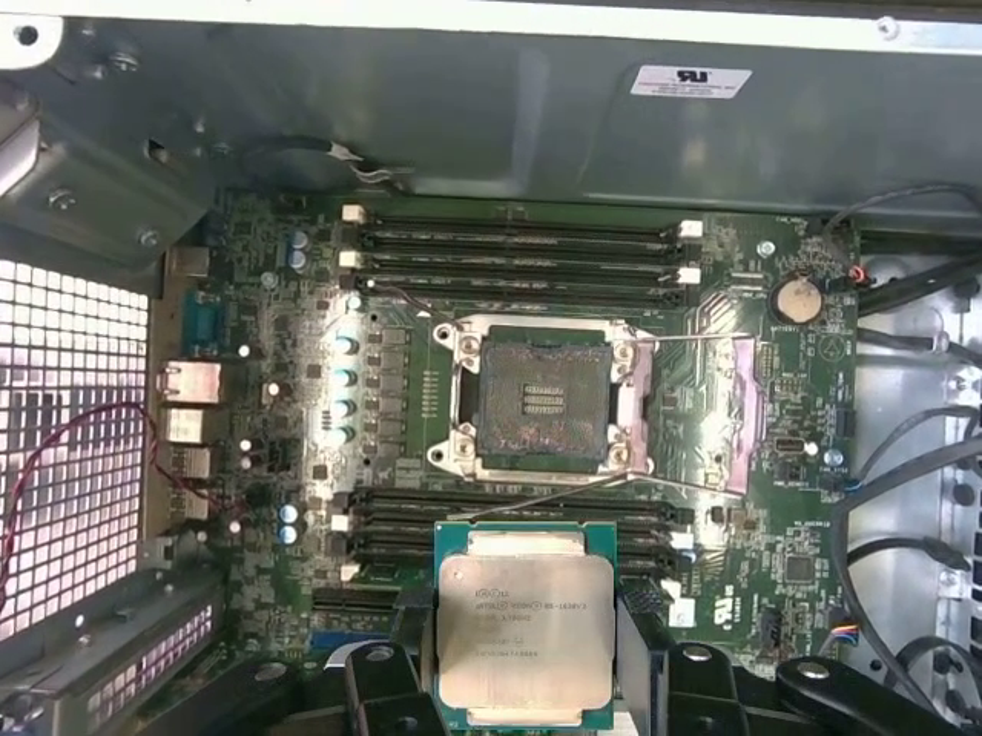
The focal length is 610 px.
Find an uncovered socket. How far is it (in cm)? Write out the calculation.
Location: (537, 402)
Opposite edges: (449, 396), (644, 405)
Size in the image = √((644 - 449)² + (405 - 396)²) = 195 px
Real size ≈ 8.7 cm
Distance from the camera = focal length · real size / size in the image = 610 · 8.7 / 195 = 27.2 cm
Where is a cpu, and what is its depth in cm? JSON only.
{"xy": [525, 621], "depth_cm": 14.4}
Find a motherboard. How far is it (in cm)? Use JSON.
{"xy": [798, 508], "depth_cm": 27.9}
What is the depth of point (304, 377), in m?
0.282
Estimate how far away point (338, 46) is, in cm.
16.1
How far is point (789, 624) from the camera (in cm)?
27.9
